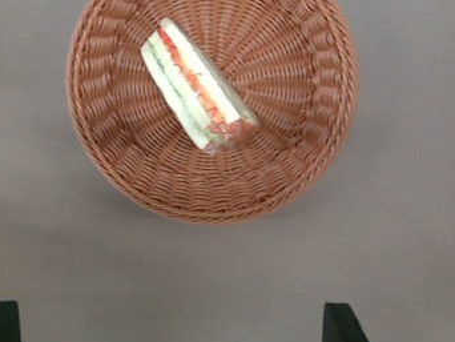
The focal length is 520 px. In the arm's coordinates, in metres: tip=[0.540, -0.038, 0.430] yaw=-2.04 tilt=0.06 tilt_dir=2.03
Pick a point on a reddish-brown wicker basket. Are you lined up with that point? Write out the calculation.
Reddish-brown wicker basket: at (265, 19)
Going straight down, the gripper lands at: (209, 132)
Gap right in the image ≈ 0.057 m
Gap up in the image ≈ 0.100 m
Image right, in the arm's axes = (cos(yaw), sin(yaw)) = (cos(-2.04), sin(-2.04)) = (-0.452, -0.892)
Image up, in the arm's axes = (-sin(yaw), cos(yaw)) = (0.892, -0.452)
Move = gap right · image right + gap up · image up = 0.057 · (-0.452, -0.892) + 0.100 · (0.892, -0.452) = (0.063, -0.096) m
New position = tip + move = (0.540, -0.038) + (0.063, -0.096) = (0.603, -0.134) m
Length of the move = √(0.063² + (-0.096)²) = 0.115 m
Lined up (within 0.02 m)? 0.115 ≥ 0.02, so no
